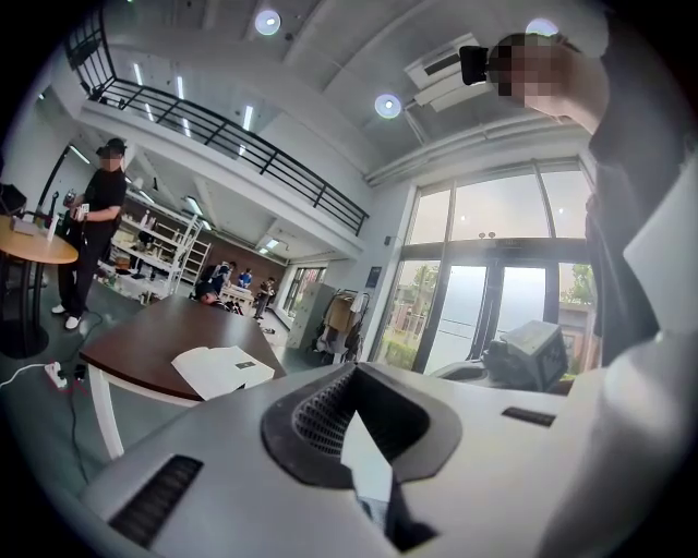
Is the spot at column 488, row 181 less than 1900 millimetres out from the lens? No
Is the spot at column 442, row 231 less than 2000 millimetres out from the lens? No
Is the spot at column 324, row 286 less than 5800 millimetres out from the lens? Yes
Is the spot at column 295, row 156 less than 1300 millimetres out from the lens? No
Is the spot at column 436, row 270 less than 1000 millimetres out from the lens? No
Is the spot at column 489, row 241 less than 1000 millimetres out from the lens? No
